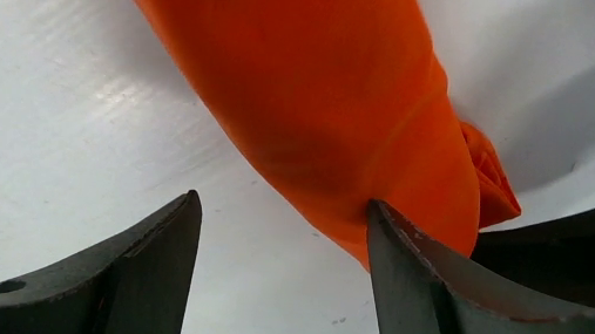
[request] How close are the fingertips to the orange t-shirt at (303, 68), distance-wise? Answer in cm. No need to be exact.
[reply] 5 cm
